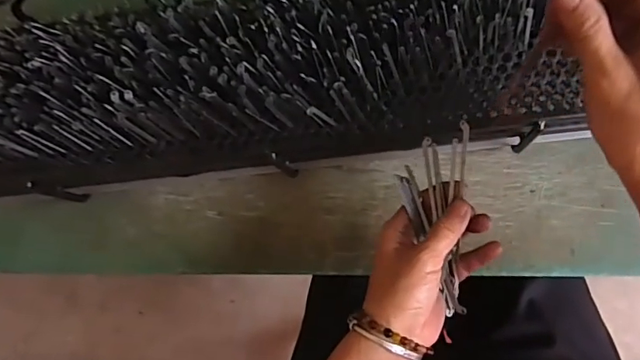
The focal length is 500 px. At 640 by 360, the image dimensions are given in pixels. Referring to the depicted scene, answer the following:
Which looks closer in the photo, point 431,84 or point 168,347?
point 431,84

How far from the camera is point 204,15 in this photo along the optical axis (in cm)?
40.3

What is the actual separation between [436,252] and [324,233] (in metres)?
0.16

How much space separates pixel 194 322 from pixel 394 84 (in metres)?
0.88

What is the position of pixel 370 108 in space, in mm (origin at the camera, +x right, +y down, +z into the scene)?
(43, -59, 405)

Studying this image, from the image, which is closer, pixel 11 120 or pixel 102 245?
pixel 11 120

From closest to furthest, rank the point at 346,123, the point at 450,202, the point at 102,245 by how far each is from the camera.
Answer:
1. the point at 450,202
2. the point at 346,123
3. the point at 102,245

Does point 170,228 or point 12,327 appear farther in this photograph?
point 12,327

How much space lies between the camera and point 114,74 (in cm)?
40.3

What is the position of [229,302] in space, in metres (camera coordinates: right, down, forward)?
(-0.188, 0.264, 1.089)

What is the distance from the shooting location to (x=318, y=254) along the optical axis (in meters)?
0.48

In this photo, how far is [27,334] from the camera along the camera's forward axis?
1.20 m

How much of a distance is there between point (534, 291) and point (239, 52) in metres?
0.36

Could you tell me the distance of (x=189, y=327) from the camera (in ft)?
3.65

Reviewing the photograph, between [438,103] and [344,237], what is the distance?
15.8cm

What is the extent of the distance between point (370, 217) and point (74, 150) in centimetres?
26.0

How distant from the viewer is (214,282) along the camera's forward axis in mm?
1095

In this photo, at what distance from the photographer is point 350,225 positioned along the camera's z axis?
0.47 meters

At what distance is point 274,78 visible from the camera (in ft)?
1.24

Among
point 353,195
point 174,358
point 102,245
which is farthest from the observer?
point 174,358

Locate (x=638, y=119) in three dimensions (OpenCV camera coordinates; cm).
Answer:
(16.8, -3.2, 24.3)

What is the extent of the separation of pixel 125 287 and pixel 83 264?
651mm

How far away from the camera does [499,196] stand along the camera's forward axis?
44.8 centimetres
